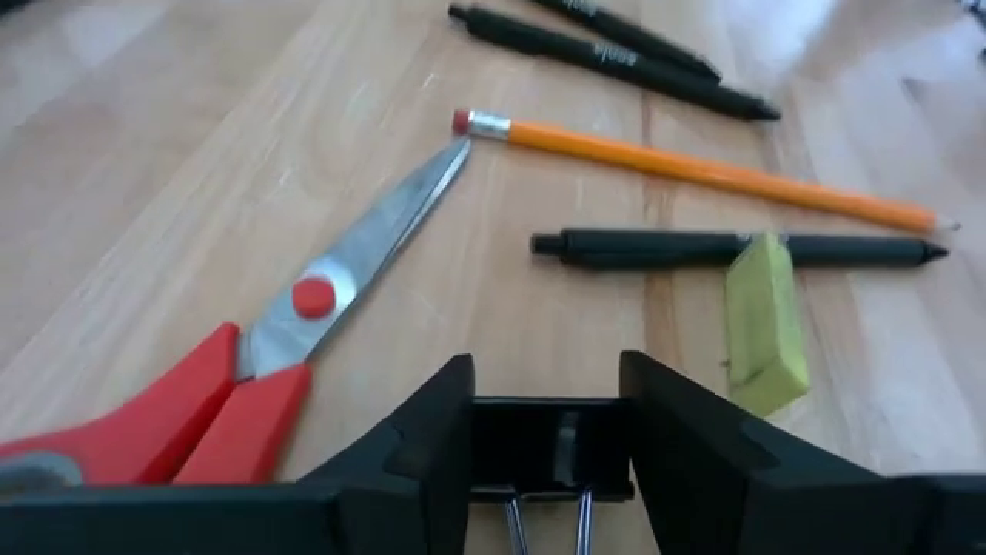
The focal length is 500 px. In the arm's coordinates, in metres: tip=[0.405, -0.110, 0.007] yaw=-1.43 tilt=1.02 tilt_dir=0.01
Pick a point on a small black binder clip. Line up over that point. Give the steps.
Small black binder clip: at (549, 446)
Spot straight below the gripper: (527, 395)
Error right in the picture ≈ -0.001 m
Error up in the picture ≈ -0.018 m
Picture right, in the arm's axes = (cos(yaw), sin(yaw)) = (cos(-1.43), sin(-1.43)) = (0.140, -0.990)
Picture up, in the arm's axes = (-sin(yaw), cos(yaw)) = (0.990, 0.140)
Move = error right × picture right + error up × picture up = -0.001 × (0.140, -0.990) + (-0.018) × (0.990, 0.140) = (-0.018, -0.002) m
New position = tip + move = (0.405, -0.110) + (-0.018, -0.002) = (0.387, -0.112) m
Length of the move = √((-0.018)² + (-0.002)²) = 0.018 m
Lined up before the move (within 0.02 m)? 0.018 < 0.02, so yes
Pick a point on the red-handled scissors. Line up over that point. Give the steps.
Red-handled scissors: at (278, 347)
Spot straight below the gripper: (527, 395)
Error right in the picture ≈ -0.059 m
Error up in the picture ≈ 0.005 m
Picture right, in the arm's axes = (cos(yaw), sin(yaw)) = (cos(-1.43), sin(-1.43)) = (0.140, -0.990)
Picture up, in the arm's axes = (-sin(yaw), cos(yaw)) = (0.990, 0.140)
Move = error right × picture right + error up × picture up = -0.059 × (0.140, -0.990) + 0.005 × (0.990, 0.140) = (-0.003, 0.059) m
New position = tip + move = (0.405, -0.110) + (-0.003, 0.059) = (0.402, -0.051) m
Length of the move = √((-0.003)² + 0.059²) = 0.059 m
Lined up before the move (within 0.02 m)? 0.059 ≥ 0.02, so no
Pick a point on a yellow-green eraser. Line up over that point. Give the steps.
Yellow-green eraser: at (766, 315)
Spot straight below the gripper: (527, 395)
Error right in the picture ≈ 0.058 m
Error up in the picture ≈ 0.019 m
Picture right, in the arm's axes = (cos(yaw), sin(yaw)) = (cos(-1.43), sin(-1.43)) = (0.140, -0.990)
Picture up, in the arm's axes = (-sin(yaw), cos(yaw)) = (0.990, 0.140)
Move = error right × picture right + error up × picture up = 0.058 × (0.140, -0.990) + 0.019 × (0.990, 0.140) = (0.027, -0.055) m
New position = tip + move = (0.405, -0.110) + (0.027, -0.055) = (0.432, -0.165) m
Length of the move = √(0.027² + (-0.055)²) = 0.061 m
Lined up before the move (within 0.02 m)? 0.061 ≥ 0.02, so no
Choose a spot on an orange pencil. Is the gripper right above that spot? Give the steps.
Orange pencil: at (695, 167)
Spot straight below the gripper: (527, 395)
Error right in the picture ≈ 0.062 m
Error up in the picture ≈ 0.088 m
Picture right, in the arm's axes = (cos(yaw), sin(yaw)) = (cos(-1.43), sin(-1.43)) = (0.140, -0.990)
Picture up, in the arm's axes = (-sin(yaw), cos(yaw)) = (0.990, 0.140)
Move = error right × picture right + error up × picture up = 0.062 × (0.140, -0.990) + 0.088 × (0.990, 0.140) = (0.096, -0.049) m
New position = tip + move = (0.405, -0.110) + (0.096, -0.049) = (0.501, -0.159) m
Length of the move = √(0.096² + (-0.049)²) = 0.108 m
Lined up (within 0.02 m)? 0.108 ≥ 0.02, so no
